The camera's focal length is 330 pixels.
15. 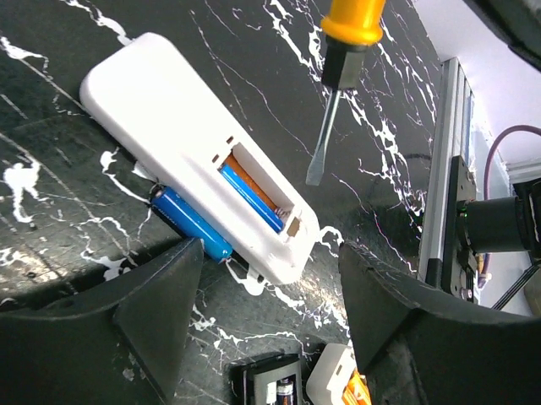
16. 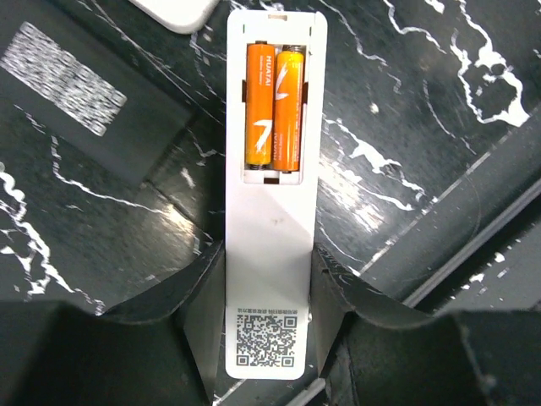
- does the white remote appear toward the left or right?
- Left
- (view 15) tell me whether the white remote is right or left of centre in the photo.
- Left
